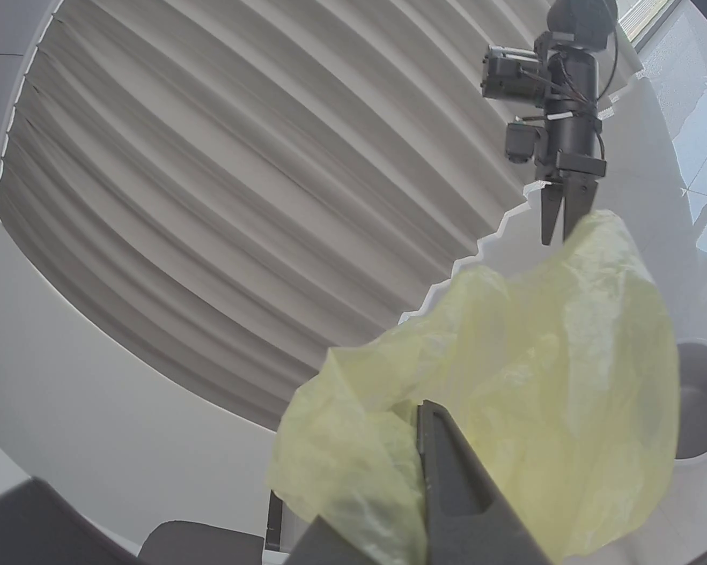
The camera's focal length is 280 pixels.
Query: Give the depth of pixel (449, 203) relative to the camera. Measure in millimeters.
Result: 1272 millimeters
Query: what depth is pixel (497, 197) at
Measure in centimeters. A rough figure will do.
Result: 127 centimeters
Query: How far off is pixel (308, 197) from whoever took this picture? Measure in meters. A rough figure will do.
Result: 1.31 meters
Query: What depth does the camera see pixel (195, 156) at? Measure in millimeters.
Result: 1153 millimeters
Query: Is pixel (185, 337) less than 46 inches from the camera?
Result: No
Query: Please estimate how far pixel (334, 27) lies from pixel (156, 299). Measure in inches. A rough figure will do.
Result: 65 inches
